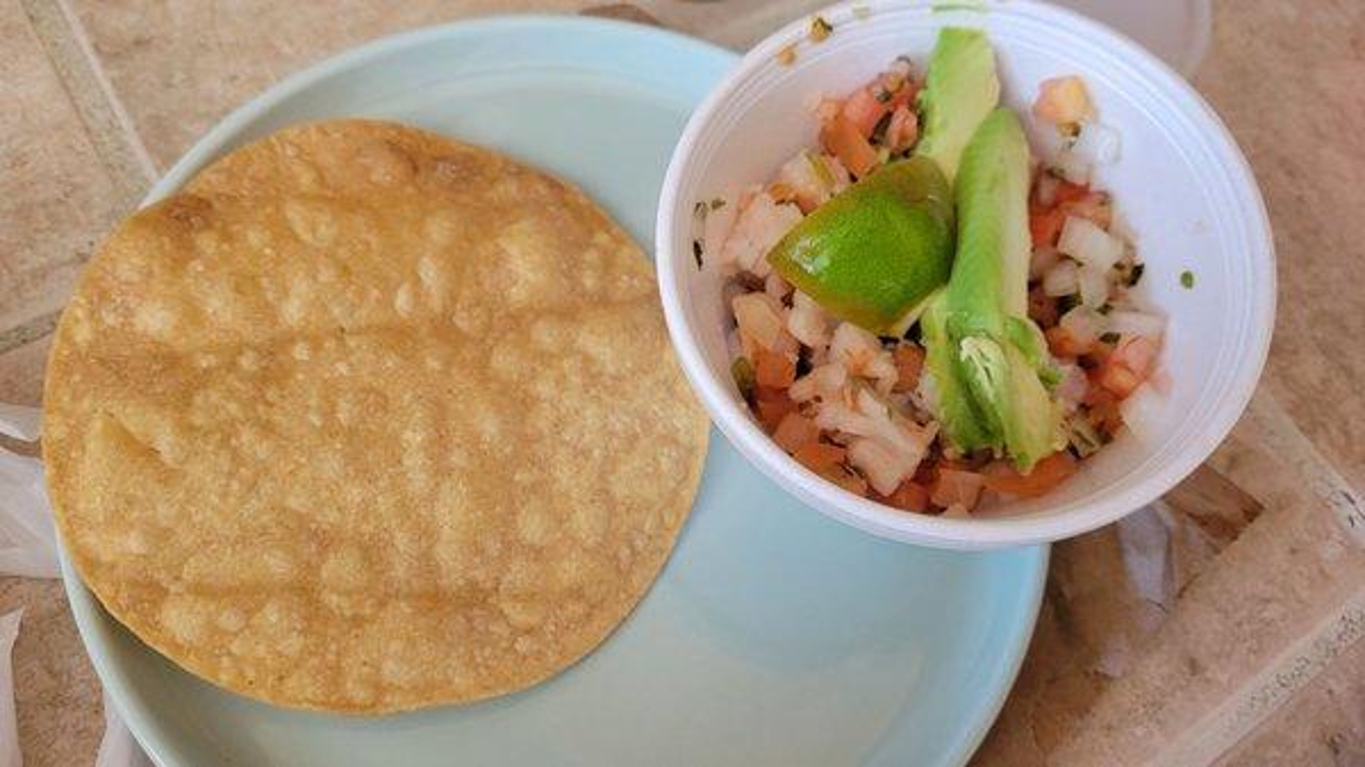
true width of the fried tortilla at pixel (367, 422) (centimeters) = 12.6
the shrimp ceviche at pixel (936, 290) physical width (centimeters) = 8.3
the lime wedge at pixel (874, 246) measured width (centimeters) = 2.4
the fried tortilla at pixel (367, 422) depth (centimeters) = 37.0
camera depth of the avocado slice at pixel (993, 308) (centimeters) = 34.1
